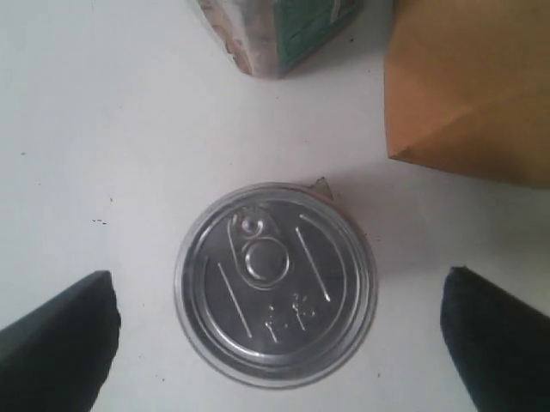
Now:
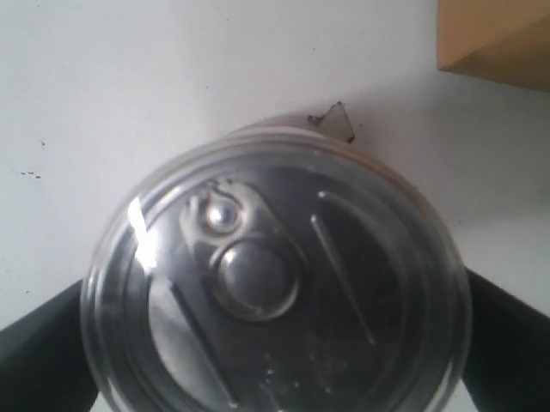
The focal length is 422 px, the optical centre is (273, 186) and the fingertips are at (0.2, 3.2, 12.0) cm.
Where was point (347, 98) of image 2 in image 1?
[328, 174]
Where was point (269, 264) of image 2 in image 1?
[272, 253]
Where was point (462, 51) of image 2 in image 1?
[401, 147]
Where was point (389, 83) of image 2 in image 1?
[357, 165]
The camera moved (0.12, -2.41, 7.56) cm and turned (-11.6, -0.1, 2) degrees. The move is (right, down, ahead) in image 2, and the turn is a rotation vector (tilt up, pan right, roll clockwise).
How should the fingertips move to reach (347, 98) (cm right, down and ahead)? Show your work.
Match in image 1: (328, 174)
Lens distortion: small
Without the rotation = (328, 174) rotated by (11.6, 0.1, -2) degrees = (328, 85)
Disparity in x = 328 - 347 = -19 px
Pixels from centre = 328 - 273 = 55 px
Depth = (focal length * move right - pixels from centre * move ahead) / disparity = (422 * 0.12 - 55 * 7.56) / (-19) = (50.64 - 415.8) / (-19) = -365.16 / (-19) = 19.2 cm
Right of the camera = (x - centre x) * depth / focal length = (347 - 273) * 19.2 / 422 = 3.4 cm
Down from the camera = (y - centre y) * depth / focal length = (98 - 186) * 19.2 / 422 = -4.0 cm
Offset = (right, down, depth) - fingertips = (3.4, -4.0, 19.2) - (0.2, 3.2, 12.0) = (3.2, -7.2, 7.2) cm
Between the fingers? no
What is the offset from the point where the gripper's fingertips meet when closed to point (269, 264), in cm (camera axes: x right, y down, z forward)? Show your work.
Match in image 1: (272, 253)
Lens distortion: small
Without the rotation = (272, 253) rotated by (11.6, 0.1, -2) degrees = (274, 167)
Disparity in y = 167 - 264 = -97 px
Pixels from centre = 167 - 186 = -19 px
Depth = (focal length * move down - pixels from centre * move ahead) / disparity = (422 * (-2.41) - (-19) * 7.56) / (-97) = (-1017.02 - (-143.64)) / (-97) = -873.38 / (-97) = 9.0 cm
Right of the camera = (x - centre x) * depth / focal length = (269 - 273) * 9.0 / 422 = -0.1 cm
Down from the camera = (y - centre y) * depth / focal length = (264 - 186) * 9.0 / 422 = 1.7 cm
Offset = (right, down, depth) - fingertips = (-0.1, 1.7, 9.0) - (0.2, 3.2, 12.0) = (-0.3, -1.5, -3.0) cm
Between the fingers? no
